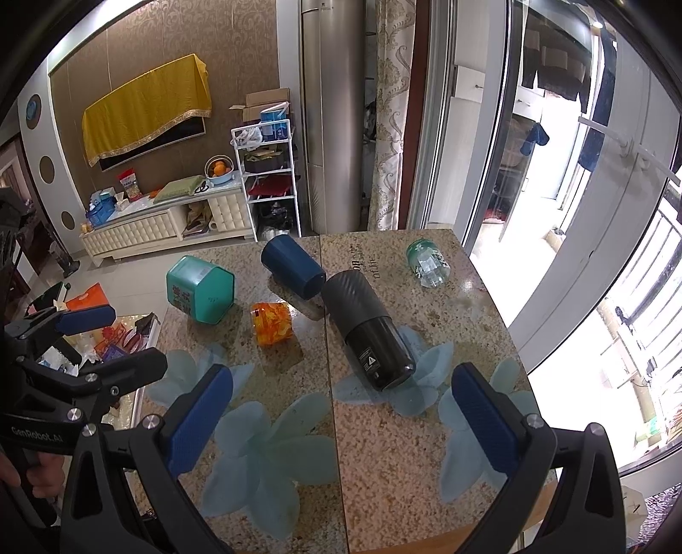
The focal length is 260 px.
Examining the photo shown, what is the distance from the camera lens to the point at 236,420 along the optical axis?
0.317 metres

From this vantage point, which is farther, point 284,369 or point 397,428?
point 284,369

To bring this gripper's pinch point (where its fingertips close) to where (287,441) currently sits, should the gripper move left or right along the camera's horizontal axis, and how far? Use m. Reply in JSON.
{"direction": "left", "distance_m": 0.075}

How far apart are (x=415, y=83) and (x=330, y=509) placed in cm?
158.4

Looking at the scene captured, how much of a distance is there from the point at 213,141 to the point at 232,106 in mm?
309

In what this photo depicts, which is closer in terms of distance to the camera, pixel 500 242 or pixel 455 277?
pixel 455 277

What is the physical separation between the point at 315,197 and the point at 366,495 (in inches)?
61.44

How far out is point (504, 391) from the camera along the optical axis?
1.093 feet

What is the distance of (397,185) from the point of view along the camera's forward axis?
1.399m

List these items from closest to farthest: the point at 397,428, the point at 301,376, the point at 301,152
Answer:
the point at 397,428, the point at 301,376, the point at 301,152

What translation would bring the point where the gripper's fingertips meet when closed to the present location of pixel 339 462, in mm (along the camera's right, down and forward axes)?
(-5, 186, 155)

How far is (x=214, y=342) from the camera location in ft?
1.320

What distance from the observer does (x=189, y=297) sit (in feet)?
1.190

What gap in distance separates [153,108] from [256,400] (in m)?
1.898

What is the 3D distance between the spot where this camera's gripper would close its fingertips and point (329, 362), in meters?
0.266

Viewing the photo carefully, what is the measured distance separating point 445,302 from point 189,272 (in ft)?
1.475

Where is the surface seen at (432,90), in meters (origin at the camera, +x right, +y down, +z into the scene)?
(0.466, -1.032, 1.006)

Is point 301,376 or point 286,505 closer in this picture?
point 286,505

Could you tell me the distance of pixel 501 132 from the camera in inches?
26.10

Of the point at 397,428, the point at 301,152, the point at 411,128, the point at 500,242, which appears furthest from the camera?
the point at 500,242

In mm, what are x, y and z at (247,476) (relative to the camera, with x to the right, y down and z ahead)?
(-125, 246, 264)

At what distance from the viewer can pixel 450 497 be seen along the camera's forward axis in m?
0.239

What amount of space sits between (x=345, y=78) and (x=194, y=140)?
110.3 cm

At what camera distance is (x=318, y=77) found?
1006 mm

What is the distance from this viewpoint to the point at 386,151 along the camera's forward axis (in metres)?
1.238

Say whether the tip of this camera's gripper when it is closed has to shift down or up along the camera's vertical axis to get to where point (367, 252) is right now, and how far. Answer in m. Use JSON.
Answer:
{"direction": "up", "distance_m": 0.115}

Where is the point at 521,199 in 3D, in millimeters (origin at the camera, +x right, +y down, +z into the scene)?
(1213, -610, 1395)
